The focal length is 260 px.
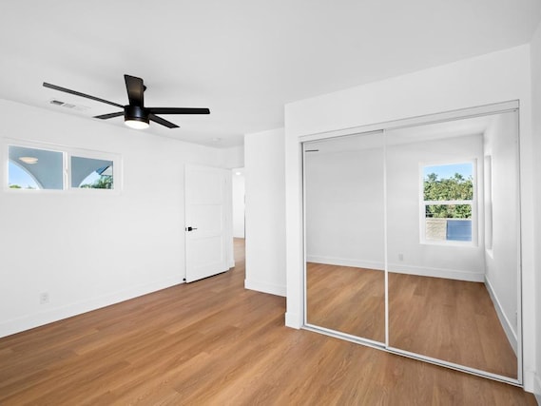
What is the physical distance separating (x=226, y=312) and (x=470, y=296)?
2.82 meters

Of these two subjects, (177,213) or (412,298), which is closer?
(412,298)

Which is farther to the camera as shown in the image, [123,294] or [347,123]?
[123,294]

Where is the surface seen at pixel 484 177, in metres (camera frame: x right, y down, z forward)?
(1.86, -0.22, 2.18)

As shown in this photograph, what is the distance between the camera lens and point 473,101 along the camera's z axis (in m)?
2.10

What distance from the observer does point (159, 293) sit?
4.40 meters

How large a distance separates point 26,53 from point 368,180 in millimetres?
3234

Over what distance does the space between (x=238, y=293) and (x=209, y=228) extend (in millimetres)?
1564

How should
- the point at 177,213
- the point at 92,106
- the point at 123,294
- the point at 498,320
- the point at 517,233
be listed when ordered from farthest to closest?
the point at 177,213
the point at 123,294
the point at 92,106
the point at 498,320
the point at 517,233

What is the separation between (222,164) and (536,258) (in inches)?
199

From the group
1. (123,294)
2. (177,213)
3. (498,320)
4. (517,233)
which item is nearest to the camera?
(517,233)

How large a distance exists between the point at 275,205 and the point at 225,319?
181 cm

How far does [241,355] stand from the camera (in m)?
2.53

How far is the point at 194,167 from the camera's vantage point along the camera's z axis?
16.6 feet

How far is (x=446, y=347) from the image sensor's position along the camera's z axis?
2.36m

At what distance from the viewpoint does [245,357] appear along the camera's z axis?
249 centimetres

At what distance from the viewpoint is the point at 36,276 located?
10.8 feet

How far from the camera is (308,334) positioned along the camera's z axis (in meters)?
2.91

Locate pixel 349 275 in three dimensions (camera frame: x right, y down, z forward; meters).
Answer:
(0.93, 0.85, 3.03)

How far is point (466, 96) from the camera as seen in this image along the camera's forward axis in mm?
2135

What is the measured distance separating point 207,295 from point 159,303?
2.32 feet

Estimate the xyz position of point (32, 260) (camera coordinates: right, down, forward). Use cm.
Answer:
(-285, 69, 326)

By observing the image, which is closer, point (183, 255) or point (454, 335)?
point (454, 335)
